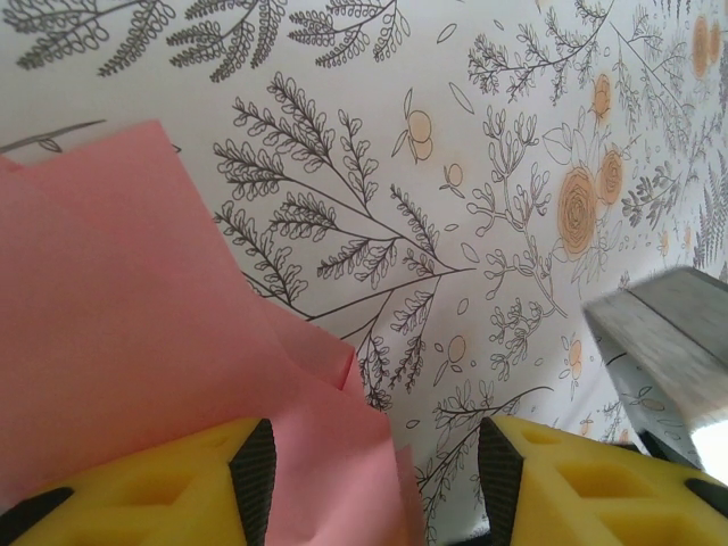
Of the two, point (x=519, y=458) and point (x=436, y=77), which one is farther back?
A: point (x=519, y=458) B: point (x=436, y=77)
B
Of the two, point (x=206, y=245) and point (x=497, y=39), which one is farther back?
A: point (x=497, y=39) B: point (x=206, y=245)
A
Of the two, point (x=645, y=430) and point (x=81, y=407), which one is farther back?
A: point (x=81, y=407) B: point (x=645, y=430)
B
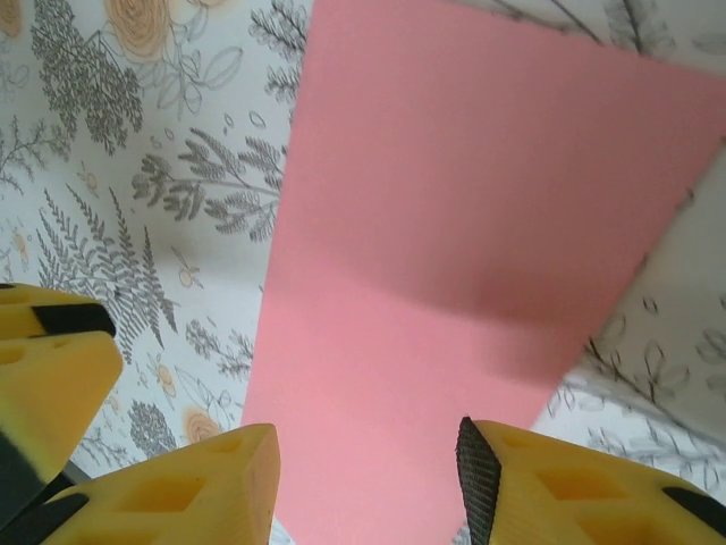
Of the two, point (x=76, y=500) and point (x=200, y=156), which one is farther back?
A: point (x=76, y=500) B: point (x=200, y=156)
B
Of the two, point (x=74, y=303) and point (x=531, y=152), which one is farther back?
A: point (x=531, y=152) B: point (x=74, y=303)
B
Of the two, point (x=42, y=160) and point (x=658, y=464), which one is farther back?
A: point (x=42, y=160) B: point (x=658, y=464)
A
